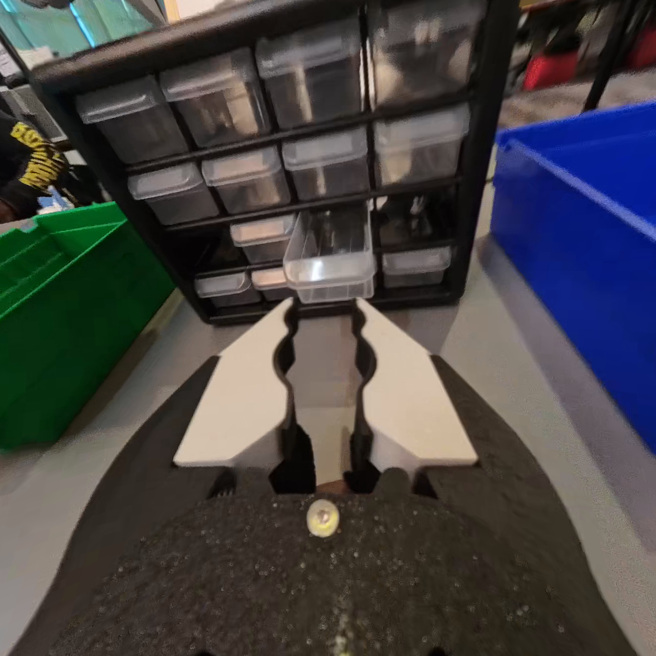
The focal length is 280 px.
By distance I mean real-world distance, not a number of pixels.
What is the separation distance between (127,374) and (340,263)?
25.5 centimetres

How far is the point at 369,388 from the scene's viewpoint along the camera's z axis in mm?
81

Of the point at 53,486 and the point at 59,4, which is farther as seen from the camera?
the point at 53,486

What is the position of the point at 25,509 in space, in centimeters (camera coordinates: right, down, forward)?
(-22.3, 13.4, 20.3)

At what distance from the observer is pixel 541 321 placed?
23.0cm

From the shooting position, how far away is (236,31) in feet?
0.452

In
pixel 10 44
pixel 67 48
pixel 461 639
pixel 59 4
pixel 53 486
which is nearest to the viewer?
pixel 461 639

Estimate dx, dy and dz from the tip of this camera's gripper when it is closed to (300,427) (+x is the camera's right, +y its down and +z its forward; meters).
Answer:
(-0.019, 0.088, 0.050)

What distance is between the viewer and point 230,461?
0.206ft

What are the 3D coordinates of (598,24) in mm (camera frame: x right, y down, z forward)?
(3007, -3376, 3064)

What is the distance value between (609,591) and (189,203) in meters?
0.331

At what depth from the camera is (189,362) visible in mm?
276

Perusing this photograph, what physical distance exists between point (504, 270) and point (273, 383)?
0.949 feet

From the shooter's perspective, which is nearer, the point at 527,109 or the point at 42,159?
the point at 42,159

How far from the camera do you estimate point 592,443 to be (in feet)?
0.536

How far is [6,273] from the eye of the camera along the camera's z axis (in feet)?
1.160

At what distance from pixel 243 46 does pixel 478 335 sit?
24.7cm

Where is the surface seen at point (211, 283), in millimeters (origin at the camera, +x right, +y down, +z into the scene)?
(-112, -43, 265)

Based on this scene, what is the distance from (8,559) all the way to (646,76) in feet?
16.131

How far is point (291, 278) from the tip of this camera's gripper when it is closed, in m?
0.038

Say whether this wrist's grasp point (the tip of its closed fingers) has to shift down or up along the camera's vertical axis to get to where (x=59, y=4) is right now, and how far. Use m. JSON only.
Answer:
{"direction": "up", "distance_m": 0.191}

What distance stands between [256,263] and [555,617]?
25.5 centimetres

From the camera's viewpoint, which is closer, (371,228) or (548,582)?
(548,582)

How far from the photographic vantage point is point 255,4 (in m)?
0.132

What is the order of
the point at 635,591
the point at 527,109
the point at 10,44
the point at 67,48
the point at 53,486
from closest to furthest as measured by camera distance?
the point at 635,591, the point at 53,486, the point at 10,44, the point at 527,109, the point at 67,48

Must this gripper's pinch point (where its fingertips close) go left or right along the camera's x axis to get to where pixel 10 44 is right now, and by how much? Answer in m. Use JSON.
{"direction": "left", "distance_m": 0.752}

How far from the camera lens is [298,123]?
0.569 feet
